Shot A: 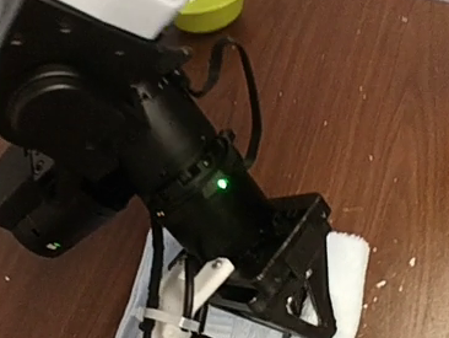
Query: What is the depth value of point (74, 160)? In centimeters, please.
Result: I'd estimate 15.8 centimetres.
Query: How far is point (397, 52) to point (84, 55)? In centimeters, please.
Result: Looks like 40.5 centimetres.
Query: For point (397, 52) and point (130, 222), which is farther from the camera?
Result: Probably point (397, 52).
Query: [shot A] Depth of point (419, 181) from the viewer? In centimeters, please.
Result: Approximately 34.4 centimetres.
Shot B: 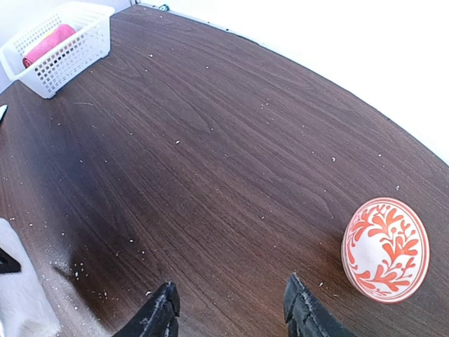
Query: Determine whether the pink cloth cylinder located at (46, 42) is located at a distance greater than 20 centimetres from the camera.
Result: Yes
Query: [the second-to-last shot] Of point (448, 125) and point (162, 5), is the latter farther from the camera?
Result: No
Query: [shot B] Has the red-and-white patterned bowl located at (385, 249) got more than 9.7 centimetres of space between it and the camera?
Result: Yes
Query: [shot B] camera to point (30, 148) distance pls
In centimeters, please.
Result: Point (30, 148) sits about 34.0 centimetres away.
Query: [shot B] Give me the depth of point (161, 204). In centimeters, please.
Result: Maybe 28.8 centimetres.
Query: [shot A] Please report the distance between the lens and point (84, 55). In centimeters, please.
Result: Close to 13.8 centimetres.
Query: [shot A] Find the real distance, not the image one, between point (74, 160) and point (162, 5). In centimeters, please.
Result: Around 6.9 centimetres, point to point.
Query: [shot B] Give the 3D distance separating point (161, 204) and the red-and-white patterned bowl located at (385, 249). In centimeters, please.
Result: They're about 28.6 centimetres apart.
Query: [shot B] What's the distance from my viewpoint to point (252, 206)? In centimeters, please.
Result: The depth is 28.5 centimetres.
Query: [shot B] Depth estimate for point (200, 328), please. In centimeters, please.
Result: That's 21.4 centimetres.
